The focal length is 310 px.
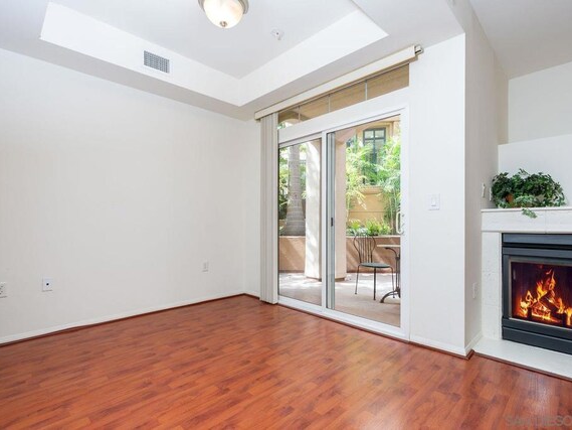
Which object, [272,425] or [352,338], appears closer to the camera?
[272,425]

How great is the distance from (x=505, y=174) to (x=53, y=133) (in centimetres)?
432

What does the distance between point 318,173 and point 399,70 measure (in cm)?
134

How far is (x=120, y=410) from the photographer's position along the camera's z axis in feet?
5.77

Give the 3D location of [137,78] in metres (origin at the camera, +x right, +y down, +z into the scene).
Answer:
(-1.56, -1.43, 3.22)

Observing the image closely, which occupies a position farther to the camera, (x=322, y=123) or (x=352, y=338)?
(x=322, y=123)

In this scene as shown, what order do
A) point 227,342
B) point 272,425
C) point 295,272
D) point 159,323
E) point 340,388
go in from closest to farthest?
point 272,425
point 340,388
point 227,342
point 159,323
point 295,272

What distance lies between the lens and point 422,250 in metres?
2.65

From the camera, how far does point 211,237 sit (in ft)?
13.7

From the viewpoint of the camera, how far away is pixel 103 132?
323 centimetres

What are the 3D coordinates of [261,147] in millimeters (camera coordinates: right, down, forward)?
(-329, -917, 4180)

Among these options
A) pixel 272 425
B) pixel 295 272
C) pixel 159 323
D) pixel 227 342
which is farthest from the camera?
pixel 295 272

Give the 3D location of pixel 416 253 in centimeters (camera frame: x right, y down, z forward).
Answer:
(114, 33, 268)

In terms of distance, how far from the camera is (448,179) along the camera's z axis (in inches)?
98.3

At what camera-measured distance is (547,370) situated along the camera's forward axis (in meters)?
2.17

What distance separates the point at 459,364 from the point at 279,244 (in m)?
2.37

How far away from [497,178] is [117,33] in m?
3.90

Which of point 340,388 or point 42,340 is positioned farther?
point 42,340

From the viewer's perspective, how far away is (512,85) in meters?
3.56

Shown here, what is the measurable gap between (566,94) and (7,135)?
541 cm

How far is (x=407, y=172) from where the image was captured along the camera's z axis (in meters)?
2.76

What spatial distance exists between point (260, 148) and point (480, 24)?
106 inches

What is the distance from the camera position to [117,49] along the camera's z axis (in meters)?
2.94
